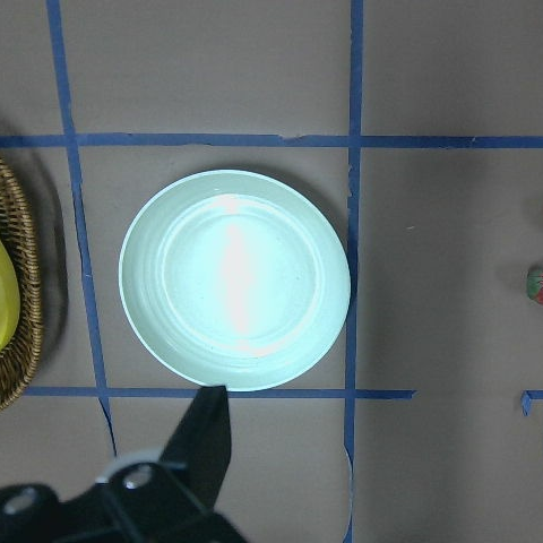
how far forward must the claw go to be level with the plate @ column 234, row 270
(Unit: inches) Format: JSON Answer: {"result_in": 12.0}
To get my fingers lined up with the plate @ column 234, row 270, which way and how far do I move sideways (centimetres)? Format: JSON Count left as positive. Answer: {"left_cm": 11.9}
